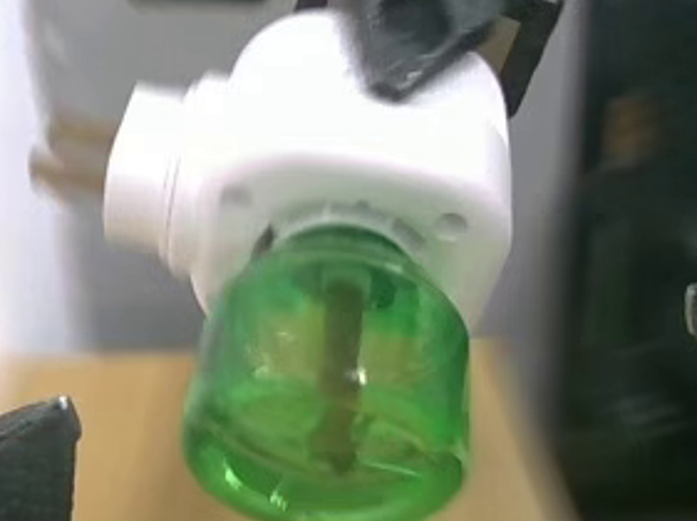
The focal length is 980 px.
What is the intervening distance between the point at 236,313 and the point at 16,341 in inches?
20.77

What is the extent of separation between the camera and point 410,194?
156 millimetres

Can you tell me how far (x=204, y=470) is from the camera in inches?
5.74

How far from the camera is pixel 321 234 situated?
0.506 ft

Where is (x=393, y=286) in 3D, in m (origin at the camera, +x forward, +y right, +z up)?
(0.148, 0.007, -0.004)

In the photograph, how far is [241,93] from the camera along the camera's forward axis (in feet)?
0.544

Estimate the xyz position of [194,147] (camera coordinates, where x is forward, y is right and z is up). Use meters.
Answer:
(0.164, -0.026, 0.019)

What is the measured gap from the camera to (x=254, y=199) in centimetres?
15.8

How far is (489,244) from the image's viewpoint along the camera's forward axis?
16.2 centimetres

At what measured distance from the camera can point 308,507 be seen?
0.483 ft

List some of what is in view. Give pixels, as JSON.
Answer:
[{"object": "bottle", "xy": [333, 388]}]

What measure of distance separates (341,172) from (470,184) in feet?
0.067

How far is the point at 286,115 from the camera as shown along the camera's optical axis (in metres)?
0.158
